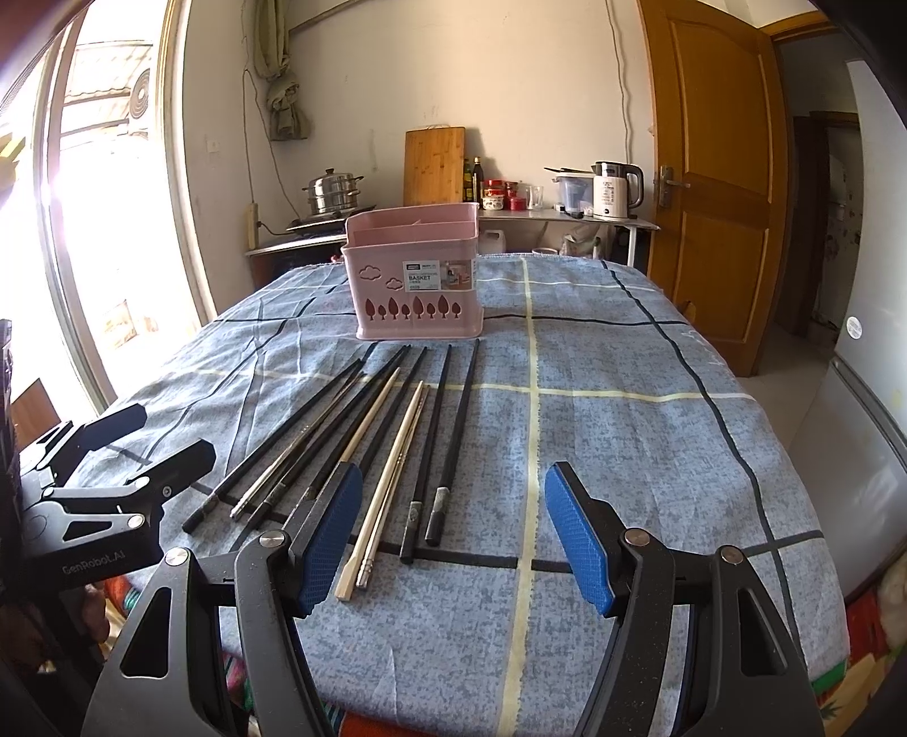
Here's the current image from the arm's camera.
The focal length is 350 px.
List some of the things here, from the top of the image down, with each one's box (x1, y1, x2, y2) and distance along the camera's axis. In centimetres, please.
1. wooden cutting board: [404, 127, 465, 206]; 148.5 cm
2. dark glass bottle: [472, 156, 484, 209]; 148.6 cm
3. electric kettle: [592, 161, 644, 219]; 105.8 cm
4. stainless steel pot: [307, 168, 364, 215]; 137.2 cm
5. clear plastic container: [553, 173, 594, 215]; 129.3 cm
6. red jar: [505, 196, 527, 211]; 146.3 cm
7. pink plastic basket: [341, 203, 483, 340]; 35.0 cm
8. black chopstick: [425, 339, 480, 547]; 17.8 cm
9. black chopstick: [399, 345, 452, 565]; 17.7 cm
10. black chopstick: [230, 345, 410, 552]; 22.3 cm
11. black chopstick: [182, 358, 363, 534]; 17.5 cm
12. wooden chopstick: [335, 382, 425, 602]; 15.0 cm
13. wooden chopstick: [356, 391, 427, 589]; 15.7 cm

